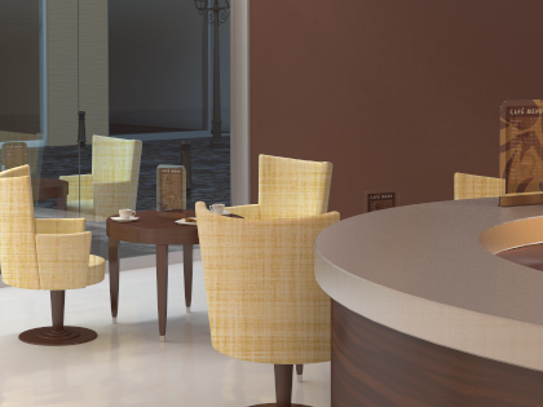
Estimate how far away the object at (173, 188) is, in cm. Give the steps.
Edges: (169, 164), (170, 211)
Actual size ≈ 29.6 cm
Size in pixels = √((170 − 169)² + (211 − 164)²) = 47 px
Focal length ≈ 1150 px
Depth = focal length × actual size / size in pixels = 1150 × 29.6 / 47 = 724.3 cm
